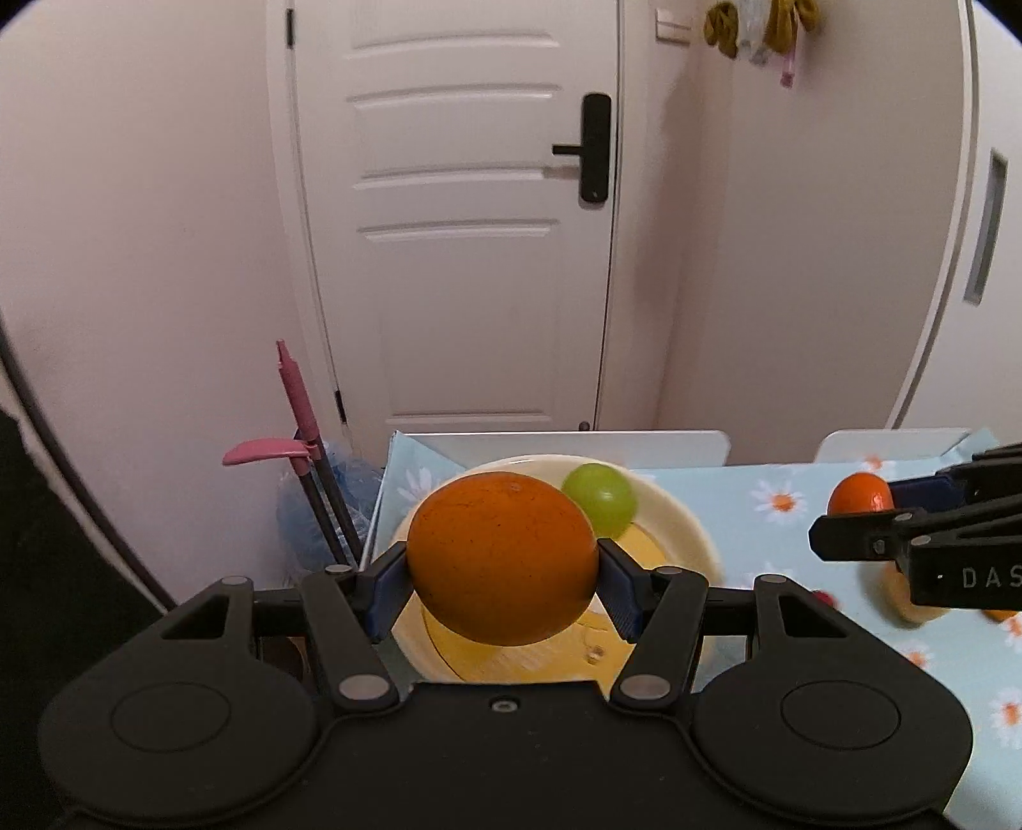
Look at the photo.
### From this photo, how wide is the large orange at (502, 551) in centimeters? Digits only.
5.2

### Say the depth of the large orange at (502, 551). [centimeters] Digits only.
11.9

